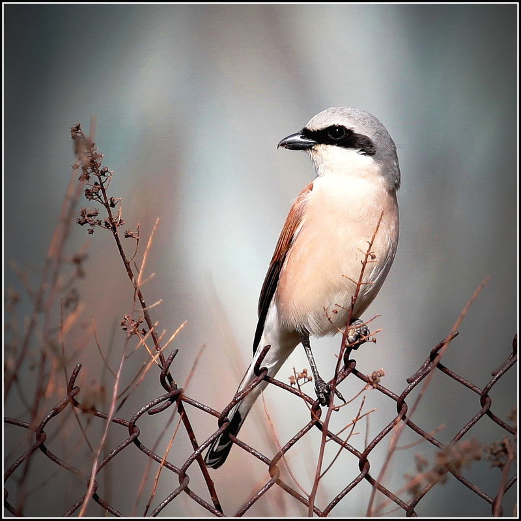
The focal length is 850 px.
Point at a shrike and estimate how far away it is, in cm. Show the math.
Location: (325, 247)
Endpoints: (218, 466), (374, 117)
Apparent span = √((374 − 218)² + (466 − 117)²) = 382 px
Physical span ≈ 16.5 cm
Distance from the camera = focal length × physical span ÷ apparent span = 850 × 16.5 ÷ 382 = 36.7 cm
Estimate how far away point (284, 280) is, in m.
0.37
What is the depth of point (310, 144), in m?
0.37
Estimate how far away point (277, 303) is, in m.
0.38
